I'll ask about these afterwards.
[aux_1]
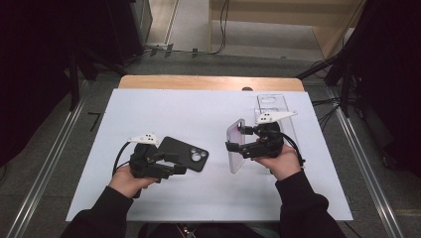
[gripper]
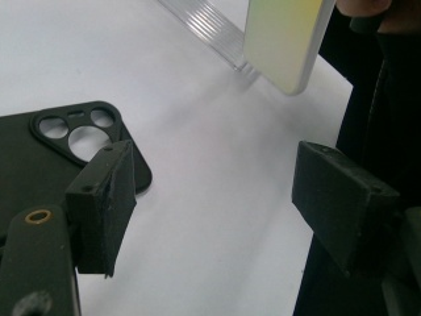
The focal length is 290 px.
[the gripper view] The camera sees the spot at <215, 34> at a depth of 36.9 centimeters.
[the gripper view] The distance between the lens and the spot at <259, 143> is 30.5 centimeters.
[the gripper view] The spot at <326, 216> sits 8.2 centimeters from the camera.
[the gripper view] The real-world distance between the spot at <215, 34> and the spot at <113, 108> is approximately 21.6 centimeters.
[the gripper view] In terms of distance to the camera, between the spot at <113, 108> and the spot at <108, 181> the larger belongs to the spot at <113, 108>.
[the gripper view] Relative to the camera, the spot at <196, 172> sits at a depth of 23.7 centimeters.
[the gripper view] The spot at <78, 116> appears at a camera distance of 19.1 centimeters.
